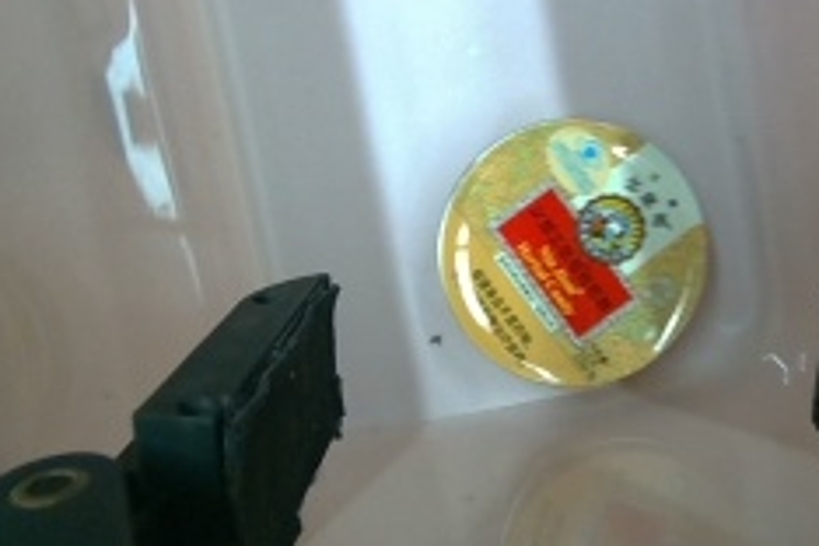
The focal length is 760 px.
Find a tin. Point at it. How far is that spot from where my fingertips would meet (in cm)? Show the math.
Where the fingertips would meet: pixel (569, 320), depth ≈ 11.2 cm
Tin: pixel (575, 250), depth ≈ 19.6 cm
Forward = object depth − fingertip depth = 19.6 − 11.2 = 8.4 cm
Right of the fingertips ≈ 0.8 cm
Down from the fingertips ≈ -1.3 cm
Total distance = √(forward² + right² + down²) = √(8.4² + 0.8² + (-1.3)²) = 8.5 cm
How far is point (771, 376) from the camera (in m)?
0.225
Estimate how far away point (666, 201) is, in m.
0.196
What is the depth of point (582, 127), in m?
0.194
